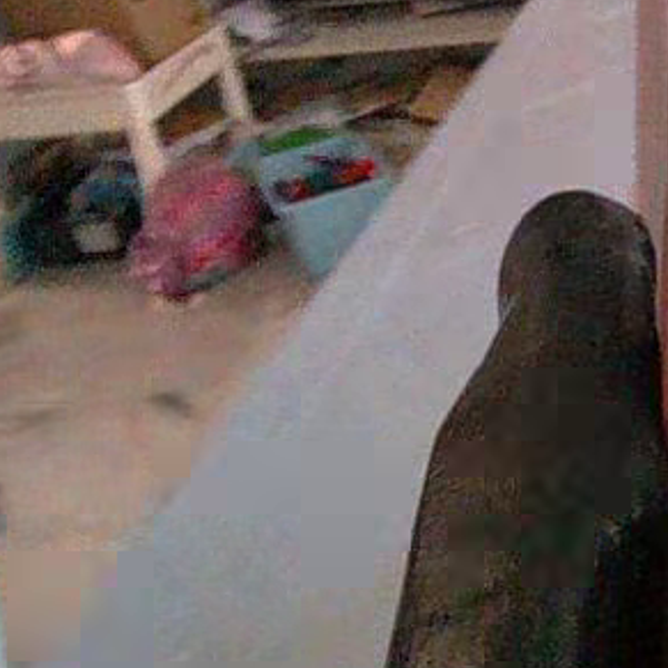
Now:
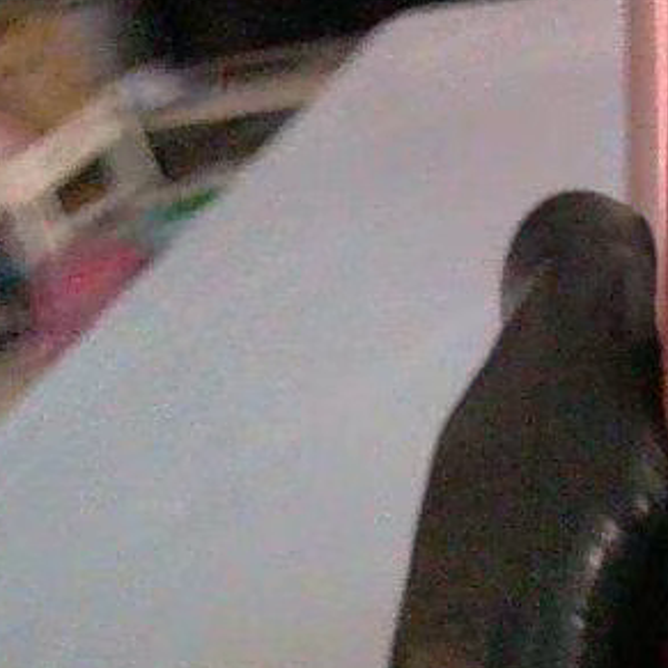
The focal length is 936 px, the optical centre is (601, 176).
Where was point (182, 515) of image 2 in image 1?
hidden
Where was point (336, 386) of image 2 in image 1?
hidden
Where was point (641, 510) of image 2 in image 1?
on the gripper
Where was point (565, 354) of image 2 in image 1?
on the gripper
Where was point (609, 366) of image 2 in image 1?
on the gripper
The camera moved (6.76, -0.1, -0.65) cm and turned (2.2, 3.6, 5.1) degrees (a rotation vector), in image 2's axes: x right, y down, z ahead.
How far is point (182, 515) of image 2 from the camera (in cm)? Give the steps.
Match in image 1: hidden, so can't triangulate
Depth by eye ≈ 26.3 cm
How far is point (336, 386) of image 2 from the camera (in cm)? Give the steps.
Match in image 1: hidden, so can't triangulate
Depth by eye ≈ 31.4 cm
